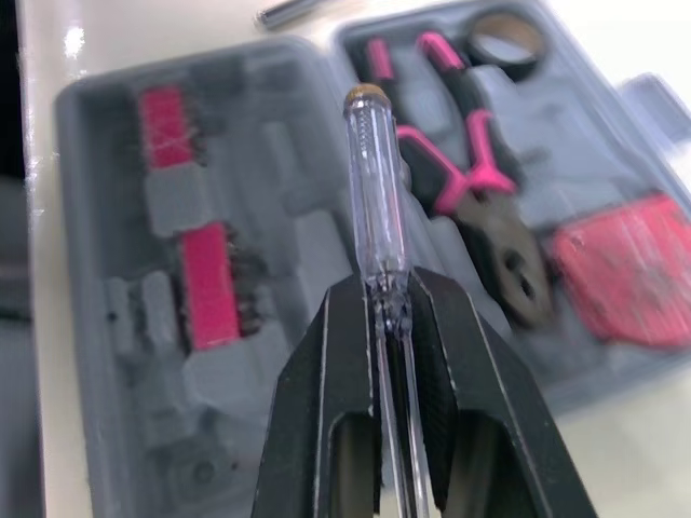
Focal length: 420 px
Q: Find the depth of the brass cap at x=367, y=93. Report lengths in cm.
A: Roughly 10.9 centimetres.
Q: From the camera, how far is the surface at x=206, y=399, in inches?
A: I'd say 6.1 inches.
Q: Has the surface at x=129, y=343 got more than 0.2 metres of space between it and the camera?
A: Nope.
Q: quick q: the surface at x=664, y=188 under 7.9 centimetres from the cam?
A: Nope.
